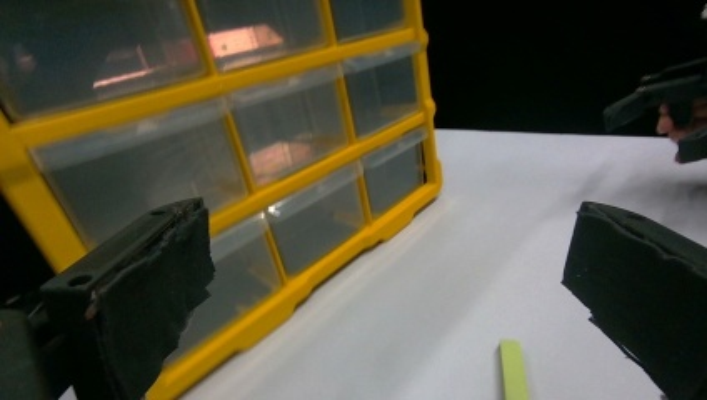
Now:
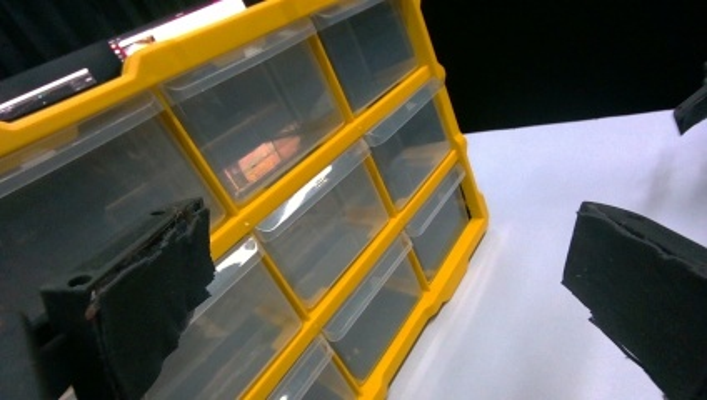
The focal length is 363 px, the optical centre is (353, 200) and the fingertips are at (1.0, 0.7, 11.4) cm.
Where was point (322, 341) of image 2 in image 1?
[261, 218]
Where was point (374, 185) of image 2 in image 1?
[341, 109]
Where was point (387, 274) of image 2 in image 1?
[335, 186]
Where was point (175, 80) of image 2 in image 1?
out of view
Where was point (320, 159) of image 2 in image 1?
[300, 63]
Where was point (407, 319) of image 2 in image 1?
[345, 242]
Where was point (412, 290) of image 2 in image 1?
[355, 223]
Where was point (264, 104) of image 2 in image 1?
out of view
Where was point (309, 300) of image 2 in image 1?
[258, 179]
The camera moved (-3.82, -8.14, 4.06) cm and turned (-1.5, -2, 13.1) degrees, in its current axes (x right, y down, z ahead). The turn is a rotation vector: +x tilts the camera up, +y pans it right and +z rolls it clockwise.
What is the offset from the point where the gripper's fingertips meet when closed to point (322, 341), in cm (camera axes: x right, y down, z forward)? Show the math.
In image 1: (261, 218)
Lens distortion: small
Without the rotation = (261, 218) rotated by (1.5, 2, -13.1) degrees = (280, 227)
Disparity in y = 227 - 341 = -114 px
Pixels from centre = 227 - 200 = 27 px
Depth = (focal length * move down - pixels from centre * move ahead) / disparity = (363 * (-8.14) - 27 * 4.06) / (-114) = (-2954.82 - 109.62) / (-114) = -3064.44 / (-114) = 26.9 cm
Right of the camera = (x - centre x) * depth / focal length = (322 - 353) * 26.9 / 363 = -2.3 cm
Down from the camera = (y - centre y) * depth / focal length = (341 - 200) * 26.9 / 363 = 10.4 cm
Offset = (right, down, depth) - fingertips = (-2.3, 10.4, 26.9) - (1.0, 0.7, 11.4) = (-3.3, 9.7, 15.5) cm
If I closed now, would that point be between the fingertips? no
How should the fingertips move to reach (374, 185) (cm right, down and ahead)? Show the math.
In image 1: (341, 109)
Lens distortion: small
Without the rotation = (341, 109) rotated by (1.5, 2, -13.1) degrees = (332, 103)
Disparity in y = 103 - 185 = -82 px
Pixels from centre = 103 - 200 = -97 px
Depth = (focal length * move down - pixels from centre * move ahead) / disparity = (363 * (-8.14) - (-97) * 4.06) / (-82) = (-2954.82 - (-393.82)) / (-82) = -2561 / (-82) = 31.2 cm
Right of the camera = (x - centre x) * depth / focal length = (374 - 353) * 31.2 / 363 = 1.8 cm
Down from the camera = (y - centre y) * depth / focal length = (185 - 200) * 31.2 / 363 = -1.3 cm
Offset = (right, down, depth) - fingertips = (1.8, -1.3, 31.2) - (1.0, 0.7, 11.4) = (0.8, -2.0, 19.8) cm
If I closed now, would that point be between the fingertips? no
